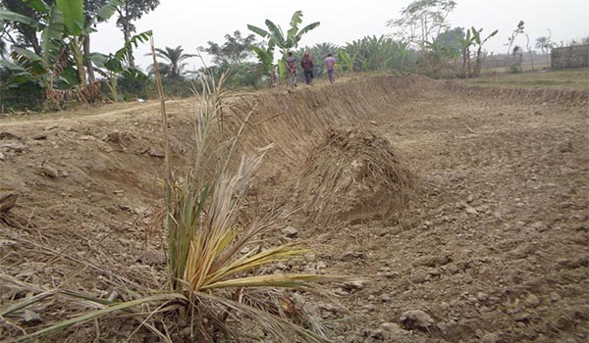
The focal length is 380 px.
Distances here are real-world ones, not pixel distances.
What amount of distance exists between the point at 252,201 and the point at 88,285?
3.33 metres

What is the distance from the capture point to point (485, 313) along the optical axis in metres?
2.48

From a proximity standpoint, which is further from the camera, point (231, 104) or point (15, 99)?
point (15, 99)

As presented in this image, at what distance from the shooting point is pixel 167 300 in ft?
5.95

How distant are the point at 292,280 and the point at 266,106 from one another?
724cm

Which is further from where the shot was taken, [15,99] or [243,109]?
[15,99]

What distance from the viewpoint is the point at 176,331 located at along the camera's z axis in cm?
179

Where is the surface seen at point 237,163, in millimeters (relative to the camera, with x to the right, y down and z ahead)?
(-946, -137, 6320)

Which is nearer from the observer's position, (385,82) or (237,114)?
(237,114)

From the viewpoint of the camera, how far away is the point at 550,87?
1209cm

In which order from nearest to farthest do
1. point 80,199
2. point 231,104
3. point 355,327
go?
point 355,327, point 80,199, point 231,104

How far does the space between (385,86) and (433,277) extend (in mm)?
15140

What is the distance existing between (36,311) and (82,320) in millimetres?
420

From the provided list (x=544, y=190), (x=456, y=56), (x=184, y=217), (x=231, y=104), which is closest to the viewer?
(x=184, y=217)

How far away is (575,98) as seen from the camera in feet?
34.4

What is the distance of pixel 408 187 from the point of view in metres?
5.03

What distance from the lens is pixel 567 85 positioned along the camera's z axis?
1201cm

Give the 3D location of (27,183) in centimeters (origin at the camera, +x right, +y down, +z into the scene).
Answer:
(-239, 11, 343)

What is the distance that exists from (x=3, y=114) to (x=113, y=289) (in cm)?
726

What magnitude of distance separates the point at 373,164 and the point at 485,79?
17690 mm

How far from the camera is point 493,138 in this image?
763 centimetres

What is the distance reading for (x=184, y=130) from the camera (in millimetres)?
6070

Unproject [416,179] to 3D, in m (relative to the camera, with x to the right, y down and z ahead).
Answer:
(1.69, 0.12, 5.32)
